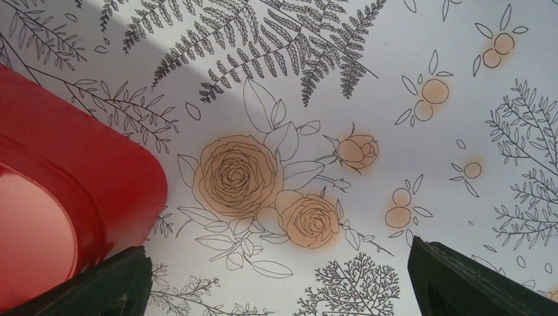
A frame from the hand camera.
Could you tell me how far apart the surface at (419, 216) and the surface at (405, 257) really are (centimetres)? about 2 cm
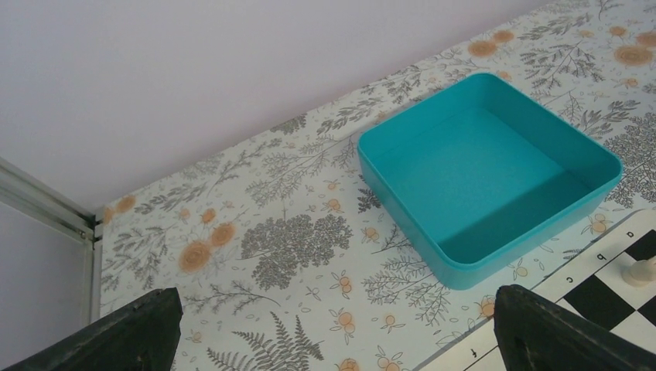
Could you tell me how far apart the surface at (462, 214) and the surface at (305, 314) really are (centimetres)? about 19 cm
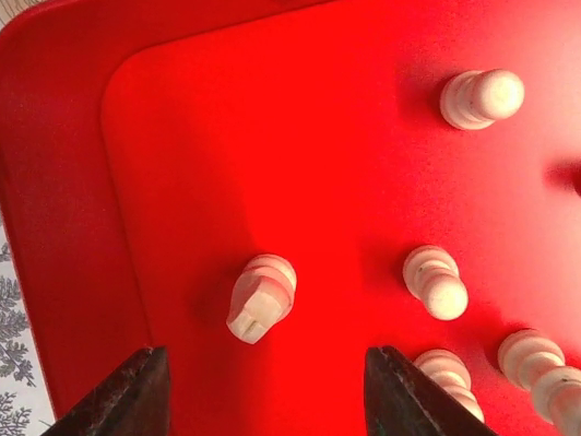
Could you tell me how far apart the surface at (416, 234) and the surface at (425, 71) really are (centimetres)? about 5 cm
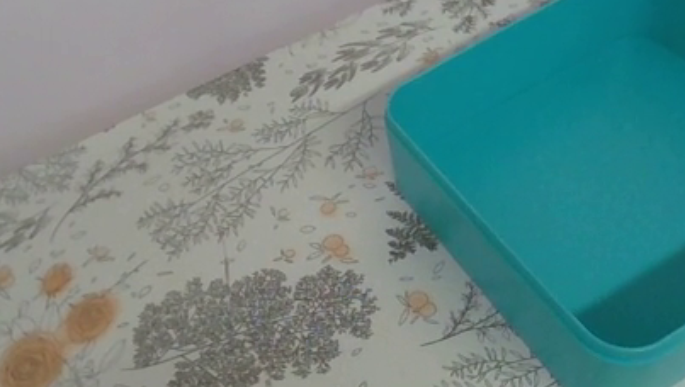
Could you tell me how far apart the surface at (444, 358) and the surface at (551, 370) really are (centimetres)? about 5 cm
